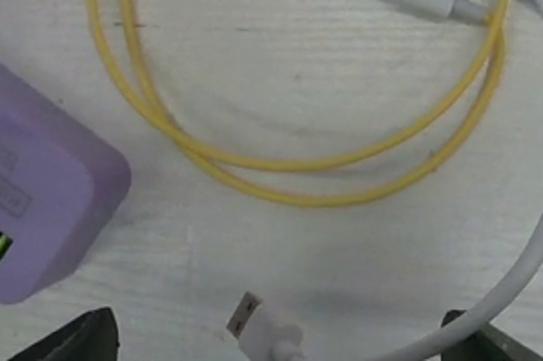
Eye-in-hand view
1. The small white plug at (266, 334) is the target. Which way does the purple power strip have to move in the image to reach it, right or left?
Right
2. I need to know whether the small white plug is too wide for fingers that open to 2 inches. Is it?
No
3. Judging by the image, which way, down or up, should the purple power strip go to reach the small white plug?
Down
